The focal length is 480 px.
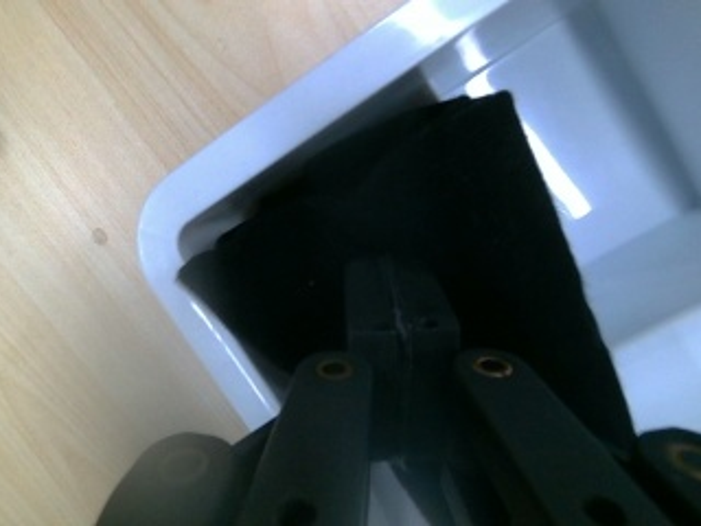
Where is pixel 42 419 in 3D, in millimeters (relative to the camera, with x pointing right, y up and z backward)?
(-133, -68, -201)

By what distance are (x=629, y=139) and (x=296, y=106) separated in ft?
0.387

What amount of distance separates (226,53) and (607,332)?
142 millimetres

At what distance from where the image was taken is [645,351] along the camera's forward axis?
0.537ft

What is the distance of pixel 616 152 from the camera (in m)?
0.150

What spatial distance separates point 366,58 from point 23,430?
0.220m

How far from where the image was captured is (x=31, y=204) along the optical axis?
179 millimetres

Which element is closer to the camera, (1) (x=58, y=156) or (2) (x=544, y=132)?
(2) (x=544, y=132)

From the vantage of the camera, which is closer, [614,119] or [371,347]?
[371,347]

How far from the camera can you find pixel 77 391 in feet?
0.642

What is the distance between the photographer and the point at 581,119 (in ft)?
0.488

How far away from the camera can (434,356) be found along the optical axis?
0.253ft

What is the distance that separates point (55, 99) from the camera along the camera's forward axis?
16.8 centimetres

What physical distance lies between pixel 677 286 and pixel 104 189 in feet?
0.603

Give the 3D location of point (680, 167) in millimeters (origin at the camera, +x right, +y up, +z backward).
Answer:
(102, 29, -148)

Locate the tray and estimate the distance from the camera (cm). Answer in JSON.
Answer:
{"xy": [209, 180], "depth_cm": 8.6}

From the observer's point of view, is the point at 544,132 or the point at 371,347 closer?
the point at 371,347

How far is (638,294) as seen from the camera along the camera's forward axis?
0.124 metres
